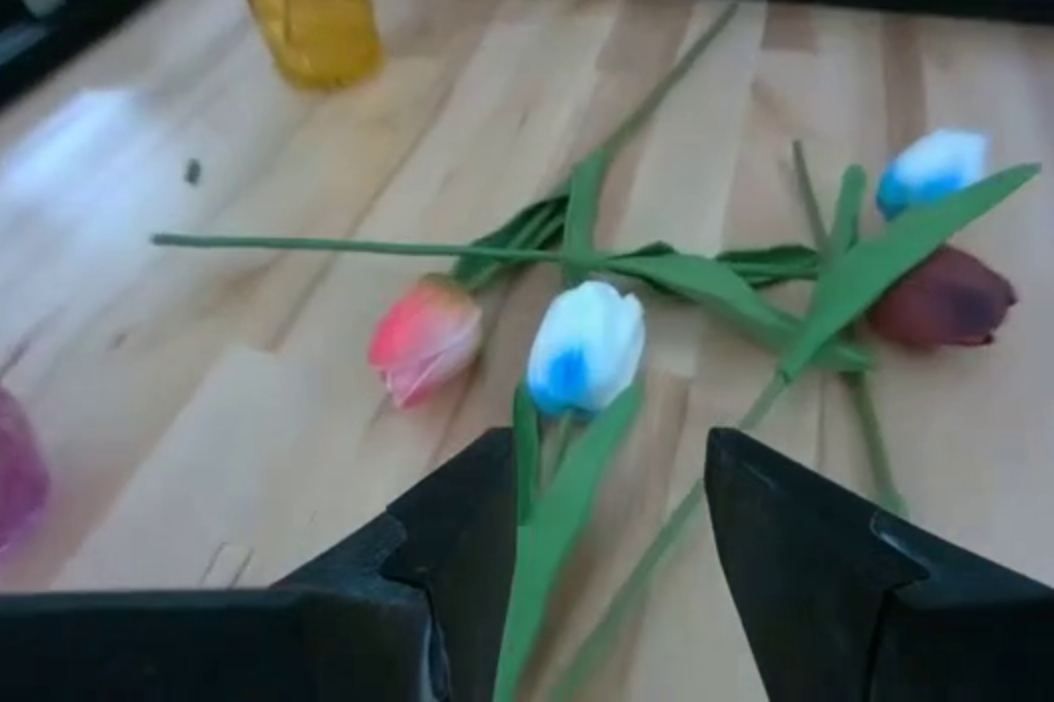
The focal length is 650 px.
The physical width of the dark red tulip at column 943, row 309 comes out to 1.4 in.
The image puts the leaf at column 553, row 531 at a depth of 7.1 in.
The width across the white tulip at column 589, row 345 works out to 1.3 in.
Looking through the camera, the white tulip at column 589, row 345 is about 8.0 in away.
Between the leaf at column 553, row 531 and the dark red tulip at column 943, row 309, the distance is 5.8 in.
